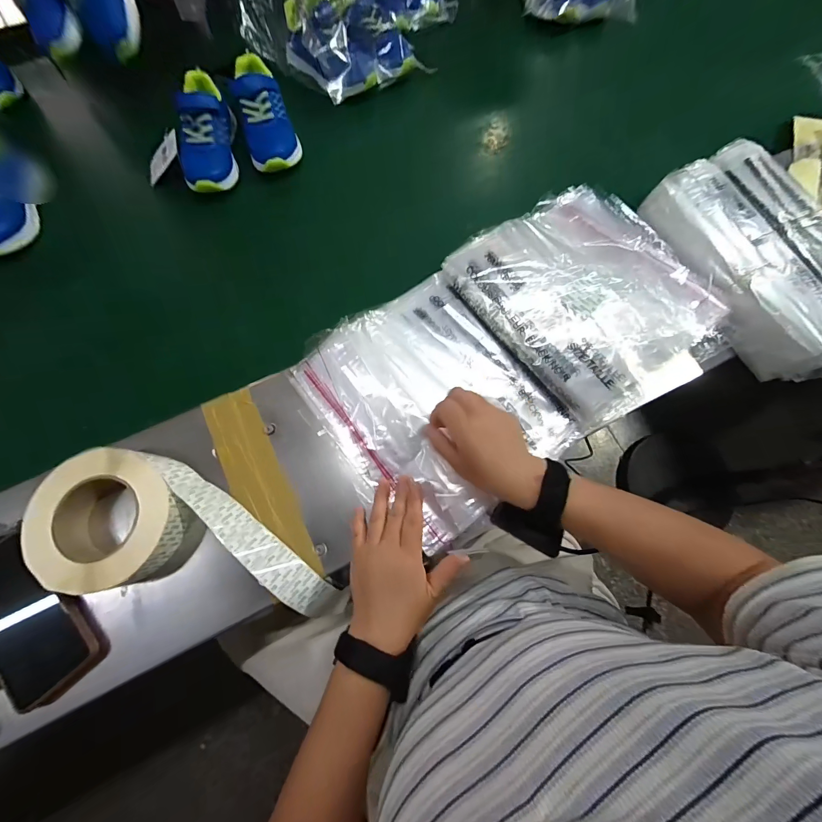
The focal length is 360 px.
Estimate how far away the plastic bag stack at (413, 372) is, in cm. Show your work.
Edge pixels: (328, 333), (487, 513)
Actual size across the view ≈ 28.5 cm
Size in the image = √((487 - 328)² + (513 - 333)²) = 240 px
Depth = focal length · actual size / size in the image = 360 · 28.5 / 240 = 42.8 cm
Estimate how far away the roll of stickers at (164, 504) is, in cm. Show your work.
Edge pixels: (24, 564), (346, 591)
Actual size across the view ≈ 33.9 cm
Size in the image = √((346 - 24)² + (591 - 564)²) = 323 px
Depth = focal length · actual size / size in the image = 360 · 33.9 / 323 = 37.8 cm
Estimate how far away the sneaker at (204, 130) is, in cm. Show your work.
Edge pixels: (200, 69), (211, 193)
Actual size across the view ≈ 18.5 cm
Size in the image = √((211 - 200)² + (193 - 69)²) = 124 px
Depth = focal length · actual size / size in the image = 360 · 18.5 / 124 = 53.7 cm
